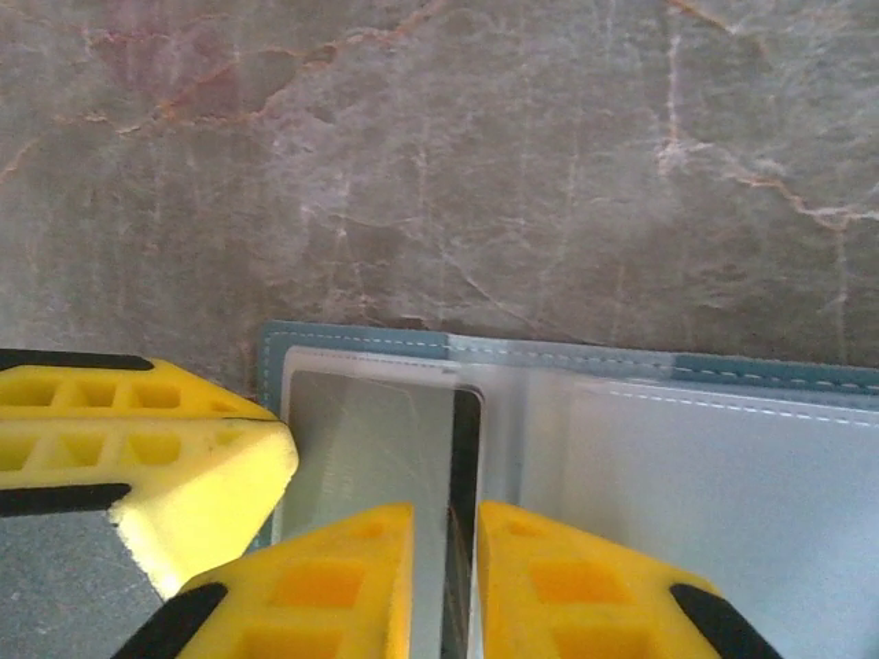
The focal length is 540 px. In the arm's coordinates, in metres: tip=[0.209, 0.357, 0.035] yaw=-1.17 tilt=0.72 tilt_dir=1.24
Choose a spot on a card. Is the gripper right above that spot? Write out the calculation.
Card: pixel (466, 453)
Where the gripper would land: (491, 501)
Error right in the picture ≈ -0.006 m
Error up in the picture ≈ 0.009 m
Picture right, in the arm's axes = (cos(yaw), sin(yaw)) = (cos(-1.17), sin(-1.17)) = (0.390, -0.921)
Picture up, in the arm's axes = (-sin(yaw), cos(yaw)) = (0.921, 0.390)
Move = error right × picture right + error up × picture up = -0.006 × (0.390, -0.921) + 0.009 × (0.921, 0.390) = (0.006, 0.009) m
Goal = tip + move = (0.209, 0.357) + (0.006, 0.009) = (0.215, 0.366) m
Length of the move = √(0.006² + 0.009²) = 0.011 m
Lined up (within 0.02 m)? 0.011 < 0.02, so yes
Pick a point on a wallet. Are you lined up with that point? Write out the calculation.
Wallet: pixel (714, 453)
Where the gripper would land: (491, 501)
Error right in the picture ≈ 0.041 m
Error up in the picture ≈ 0.014 m
Picture right, in the arm's axes = (cos(yaw), sin(yaw)) = (cos(-1.17), sin(-1.17)) = (0.390, -0.921)
Picture up, in the arm's axes = (-sin(yaw), cos(yaw)) = (0.921, 0.390)
Move = error right × picture right + error up × picture up = 0.041 × (0.390, -0.921) + 0.014 × (0.921, 0.390) = (0.029, -0.032) m
Goal = tip + move = (0.209, 0.357) + (0.029, -0.032) = (0.238, 0.325) m
Length of the move = √(0.029² + (-0.032)²) = 0.043 m
Lined up (within 0.02 m)? 0.043 ≥ 0.02, so no
